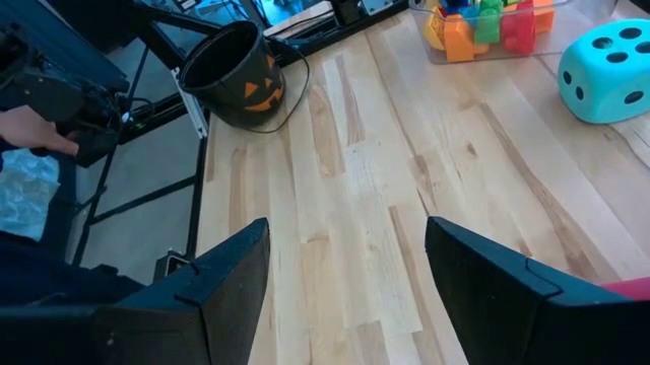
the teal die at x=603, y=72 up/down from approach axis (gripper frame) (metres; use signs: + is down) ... -0.041
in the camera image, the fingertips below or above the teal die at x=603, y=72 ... below
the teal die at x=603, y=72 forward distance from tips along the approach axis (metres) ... 0.258
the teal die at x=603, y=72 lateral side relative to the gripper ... right
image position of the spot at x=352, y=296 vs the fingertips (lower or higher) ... lower
